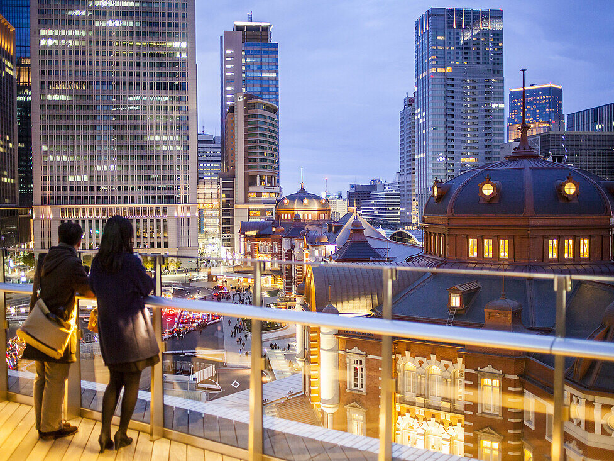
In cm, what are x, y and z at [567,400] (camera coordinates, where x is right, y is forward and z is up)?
(176, 329, -115)

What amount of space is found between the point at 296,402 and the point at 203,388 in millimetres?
1308

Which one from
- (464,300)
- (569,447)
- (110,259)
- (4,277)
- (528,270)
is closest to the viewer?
(569,447)

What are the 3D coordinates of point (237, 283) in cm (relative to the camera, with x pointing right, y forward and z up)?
(-77, 531, -59)

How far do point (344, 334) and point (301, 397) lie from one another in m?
2.67

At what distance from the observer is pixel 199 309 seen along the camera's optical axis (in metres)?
4.30

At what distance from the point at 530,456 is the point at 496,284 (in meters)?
1.87

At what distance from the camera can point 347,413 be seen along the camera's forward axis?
16.7 ft

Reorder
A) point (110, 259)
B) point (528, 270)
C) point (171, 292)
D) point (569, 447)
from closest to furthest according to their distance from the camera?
point (569, 447) < point (110, 259) < point (171, 292) < point (528, 270)

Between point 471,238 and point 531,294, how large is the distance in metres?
18.5

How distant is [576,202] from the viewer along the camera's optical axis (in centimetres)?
2345

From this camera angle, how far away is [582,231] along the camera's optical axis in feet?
76.7

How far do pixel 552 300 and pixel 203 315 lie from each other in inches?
140

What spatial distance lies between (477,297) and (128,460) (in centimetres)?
605

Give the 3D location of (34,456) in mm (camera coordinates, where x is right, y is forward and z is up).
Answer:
(-2504, 4361, -2072)

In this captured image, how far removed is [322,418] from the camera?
431 cm

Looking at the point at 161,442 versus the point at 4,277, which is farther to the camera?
the point at 4,277

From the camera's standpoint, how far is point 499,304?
527 inches

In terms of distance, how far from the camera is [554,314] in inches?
133

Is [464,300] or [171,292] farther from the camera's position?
[464,300]

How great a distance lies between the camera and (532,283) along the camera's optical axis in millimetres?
4234

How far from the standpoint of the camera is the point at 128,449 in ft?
14.7
